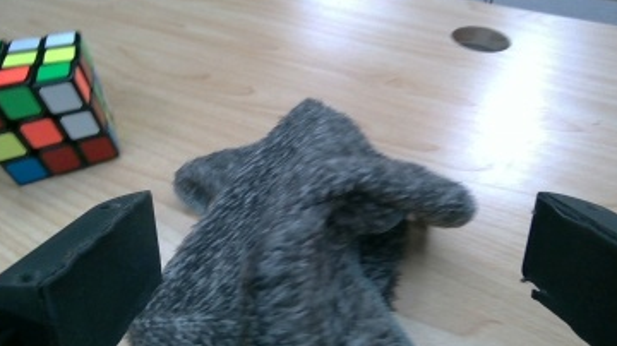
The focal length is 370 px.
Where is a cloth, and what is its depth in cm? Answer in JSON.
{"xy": [307, 232], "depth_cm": 12.2}
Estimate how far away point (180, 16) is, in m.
0.358
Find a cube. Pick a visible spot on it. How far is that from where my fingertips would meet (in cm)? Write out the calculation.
Where the fingertips would meet: pixel (338, 208), depth ≈ 11.2 cm
Cube: pixel (29, 103), depth ≈ 17.9 cm
Ahead = object depth − fingertip depth = 17.9 − 11.2 = 6.7 cm
Right of the fingertips ≈ -14.4 cm
Down from the fingertips ≈ -4.6 cm
Total distance = √(ahead² + right² + down²) = √(6.7² + (-14.4)² + (-4.6)²) = 16.5 cm
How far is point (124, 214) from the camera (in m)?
0.074
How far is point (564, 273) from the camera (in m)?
0.076
